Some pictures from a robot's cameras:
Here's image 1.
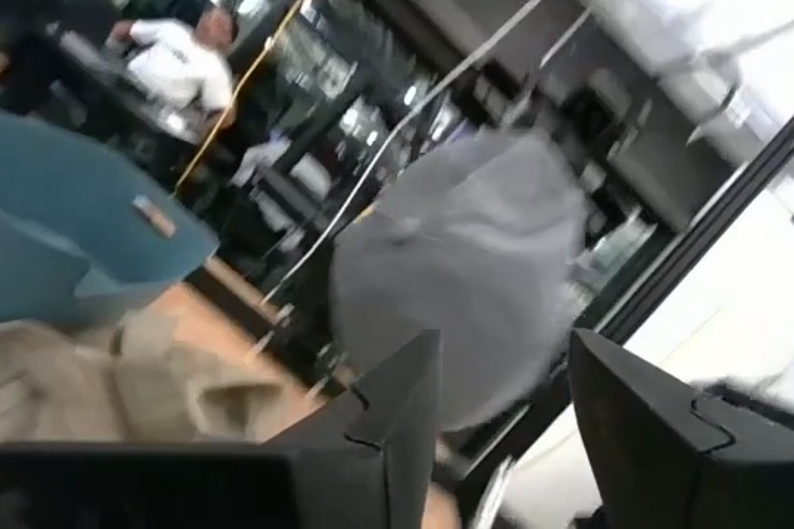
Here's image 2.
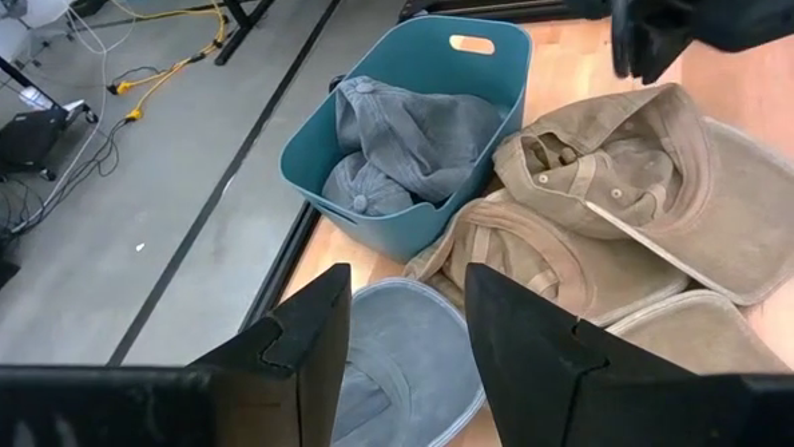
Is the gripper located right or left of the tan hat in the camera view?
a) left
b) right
a
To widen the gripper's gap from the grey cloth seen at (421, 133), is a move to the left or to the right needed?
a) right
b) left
b
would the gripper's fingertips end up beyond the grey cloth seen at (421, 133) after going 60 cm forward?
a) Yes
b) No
a
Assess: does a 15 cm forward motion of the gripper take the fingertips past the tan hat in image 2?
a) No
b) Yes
a
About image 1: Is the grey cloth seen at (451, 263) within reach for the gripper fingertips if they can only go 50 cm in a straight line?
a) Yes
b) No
a
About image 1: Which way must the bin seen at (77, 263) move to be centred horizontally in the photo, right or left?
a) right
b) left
a
